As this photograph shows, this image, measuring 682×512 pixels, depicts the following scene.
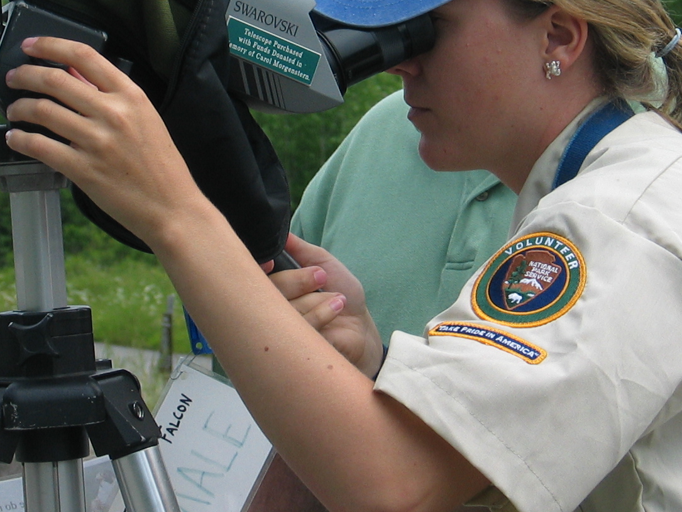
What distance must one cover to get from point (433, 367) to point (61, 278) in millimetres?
425

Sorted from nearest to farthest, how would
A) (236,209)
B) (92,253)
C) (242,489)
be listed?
(236,209) < (242,489) < (92,253)

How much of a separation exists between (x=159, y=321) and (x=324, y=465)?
9032mm

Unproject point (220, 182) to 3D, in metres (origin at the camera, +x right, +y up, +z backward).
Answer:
(-0.13, 0.08, -1.36)

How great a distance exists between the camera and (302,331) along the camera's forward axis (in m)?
1.15

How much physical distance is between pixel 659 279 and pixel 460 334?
0.60 feet

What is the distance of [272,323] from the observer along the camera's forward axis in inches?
45.2

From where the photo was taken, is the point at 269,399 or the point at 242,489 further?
the point at 242,489

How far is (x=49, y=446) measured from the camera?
129 cm

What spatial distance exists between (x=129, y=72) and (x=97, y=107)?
0.54 feet

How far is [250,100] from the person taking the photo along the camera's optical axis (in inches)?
54.9

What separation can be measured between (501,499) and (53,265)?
51 centimetres

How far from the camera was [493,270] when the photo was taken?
3.97 ft

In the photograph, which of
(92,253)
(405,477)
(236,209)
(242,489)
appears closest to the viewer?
(405,477)

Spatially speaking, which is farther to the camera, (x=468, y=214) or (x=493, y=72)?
(x=468, y=214)

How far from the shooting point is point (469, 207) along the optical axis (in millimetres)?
1885

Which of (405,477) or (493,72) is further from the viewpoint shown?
(493,72)

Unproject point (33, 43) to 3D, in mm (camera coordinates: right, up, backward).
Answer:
(-301, 207, -1185)

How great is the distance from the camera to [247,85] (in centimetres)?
137

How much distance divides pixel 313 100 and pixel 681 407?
1.76 feet

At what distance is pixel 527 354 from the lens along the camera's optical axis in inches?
43.6

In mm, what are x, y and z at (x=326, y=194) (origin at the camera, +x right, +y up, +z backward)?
(-26, 109, -2179)

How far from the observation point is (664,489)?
3.90ft
